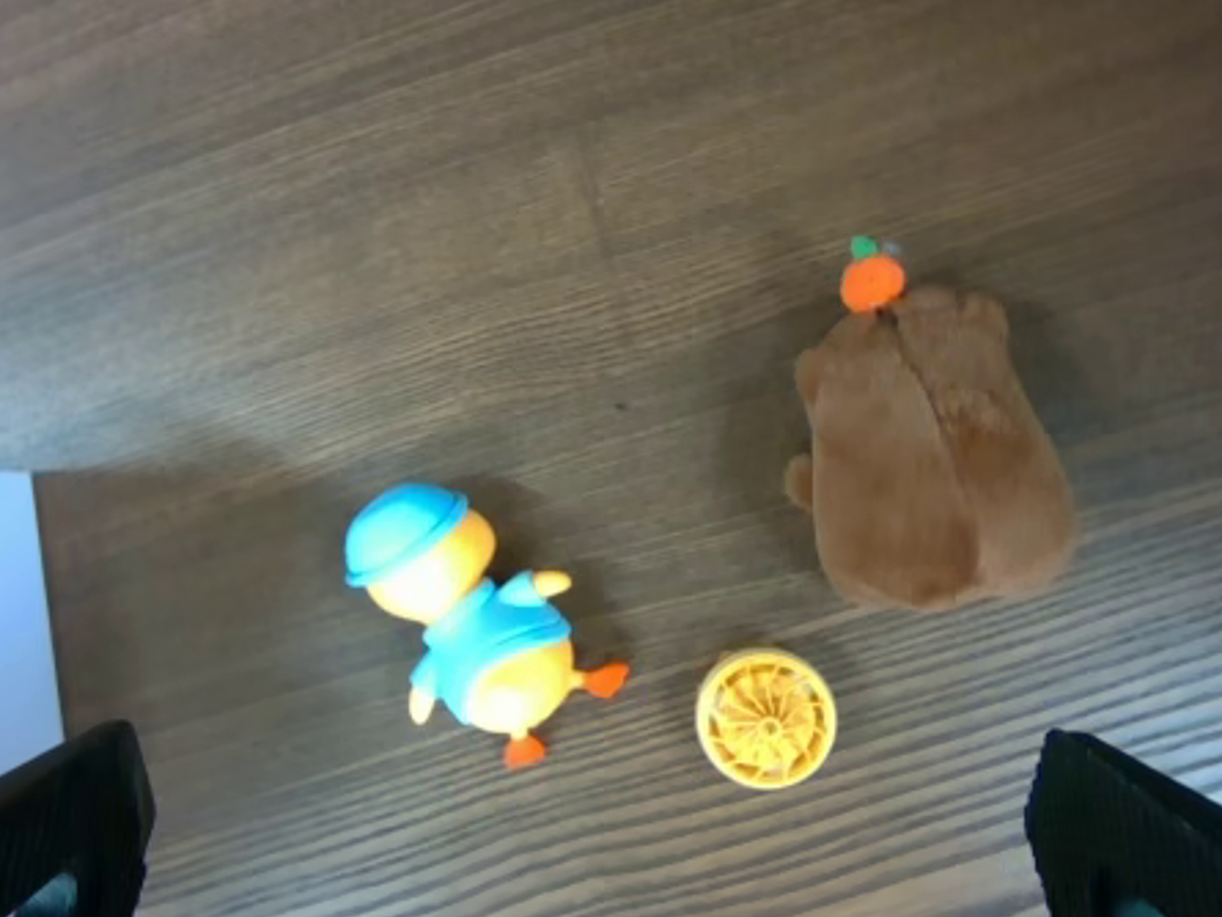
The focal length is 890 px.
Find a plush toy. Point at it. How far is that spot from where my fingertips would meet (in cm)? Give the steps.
Where the fingertips would meet: at (593, 769), depth ≈ 9.5 cm
Plush toy: at (929, 484), depth ≈ 27.1 cm
Ahead = object depth − fingertip depth = 27.1 − 9.5 = 17.6 cm
Right of the fingertips ≈ 10.2 cm
Down from the fingertips ≈ -2.2 cm
Straight-line distance = √(ahead² + right² + down²) = √(17.6² + 10.2² + (-2.2)²) = 20.5 cm
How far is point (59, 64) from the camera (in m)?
0.399
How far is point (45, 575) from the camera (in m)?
0.383
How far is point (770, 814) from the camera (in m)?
0.350
